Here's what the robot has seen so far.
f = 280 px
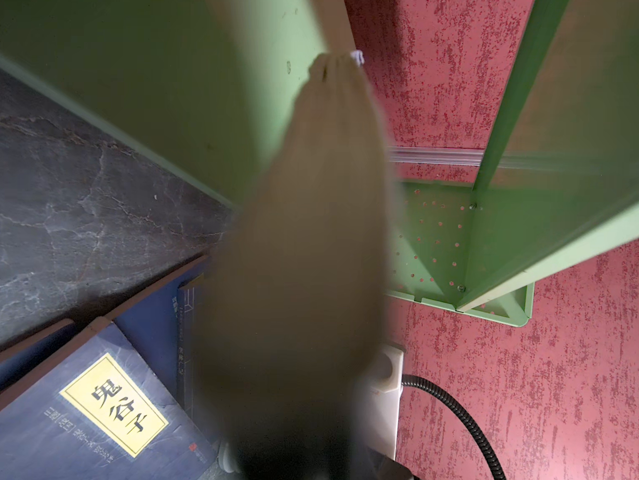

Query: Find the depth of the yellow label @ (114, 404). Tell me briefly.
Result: Looks like 206 millimeters.
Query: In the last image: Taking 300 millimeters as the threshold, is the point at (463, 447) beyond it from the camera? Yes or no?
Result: yes
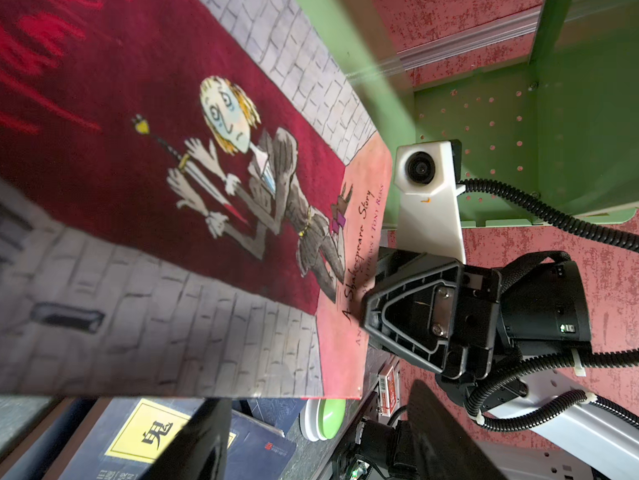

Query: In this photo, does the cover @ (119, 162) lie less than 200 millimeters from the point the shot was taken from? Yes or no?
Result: yes
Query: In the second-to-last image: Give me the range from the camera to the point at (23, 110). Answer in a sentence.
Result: It's 161 millimeters away.
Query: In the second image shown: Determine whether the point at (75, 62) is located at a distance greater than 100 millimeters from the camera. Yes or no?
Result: no
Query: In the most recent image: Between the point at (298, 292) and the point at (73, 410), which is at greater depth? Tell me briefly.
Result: Farther: the point at (73, 410)
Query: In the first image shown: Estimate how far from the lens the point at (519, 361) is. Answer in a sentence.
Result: The camera is 676 millimeters from the point at (519, 361).
